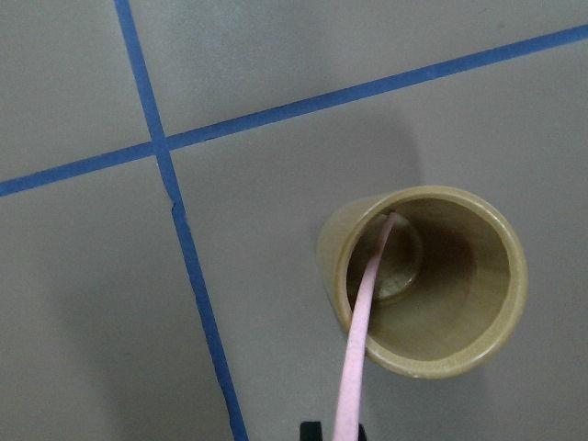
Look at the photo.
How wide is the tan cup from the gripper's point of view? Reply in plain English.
roughly 85 millimeters

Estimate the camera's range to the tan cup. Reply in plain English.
237 millimeters.

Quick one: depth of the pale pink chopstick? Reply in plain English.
It's roughly 132 millimeters from the lens.

